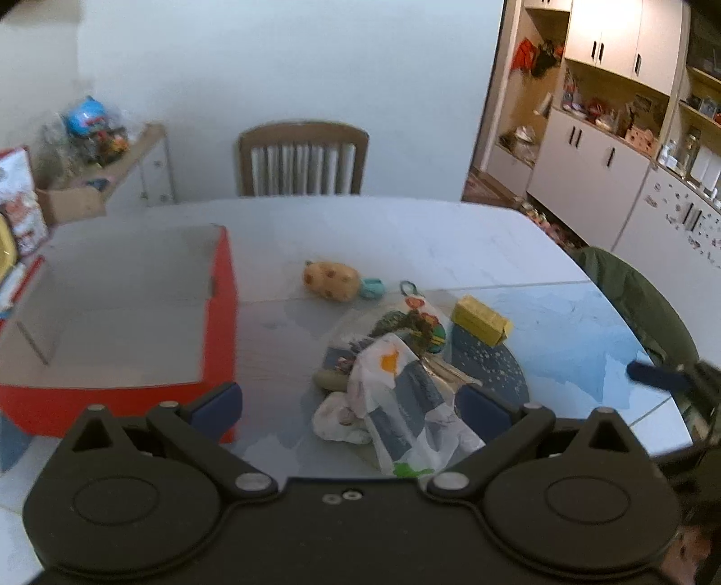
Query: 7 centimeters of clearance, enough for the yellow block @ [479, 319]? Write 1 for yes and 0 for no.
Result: 1
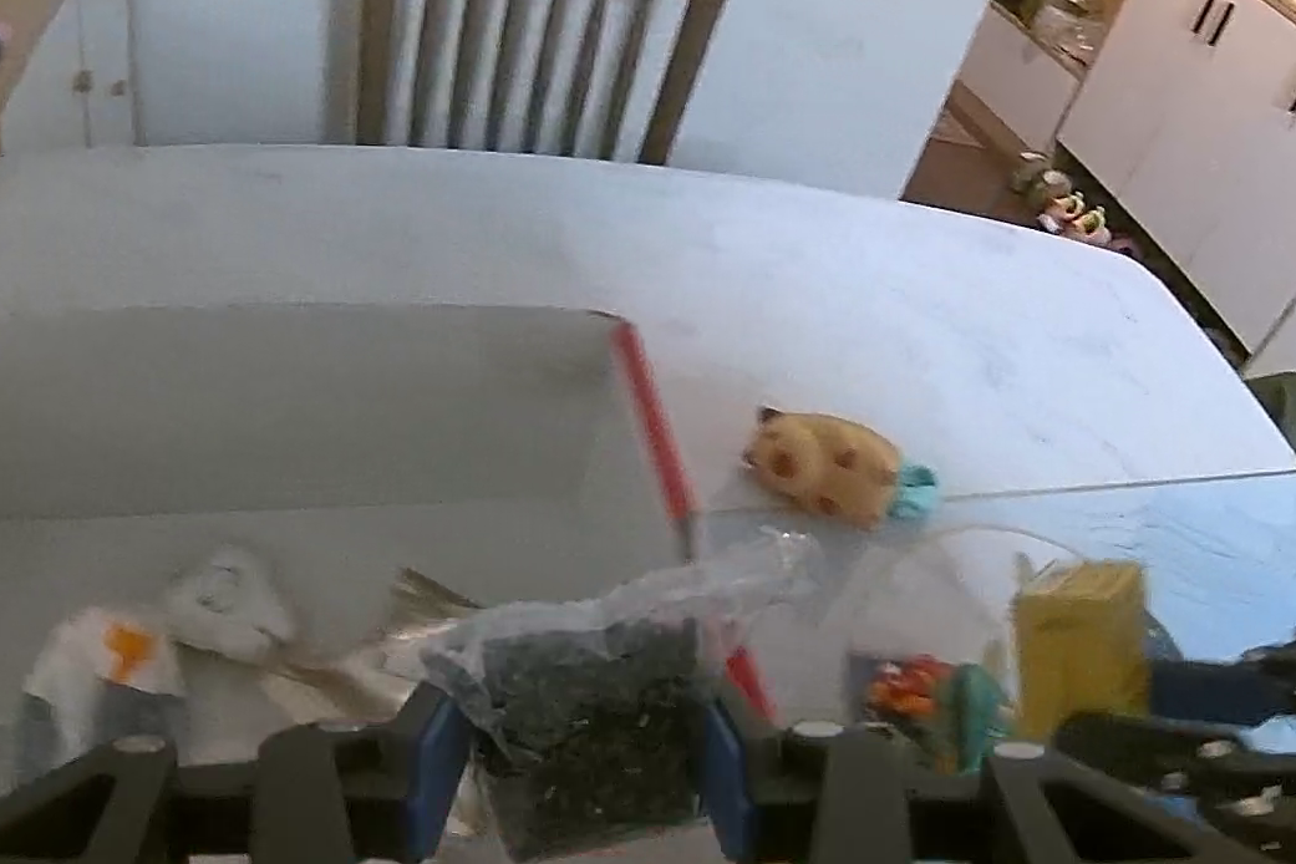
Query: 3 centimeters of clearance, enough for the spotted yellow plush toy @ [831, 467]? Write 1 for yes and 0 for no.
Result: 0
